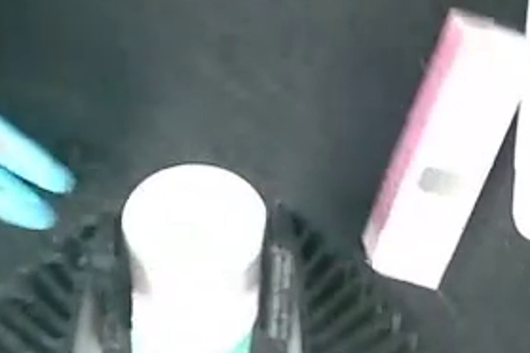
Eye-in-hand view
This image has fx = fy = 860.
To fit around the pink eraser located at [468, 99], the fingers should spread 2.1 cm.
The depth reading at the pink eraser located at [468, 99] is 18.2 cm.
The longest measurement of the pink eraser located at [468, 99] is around 6.4 cm.
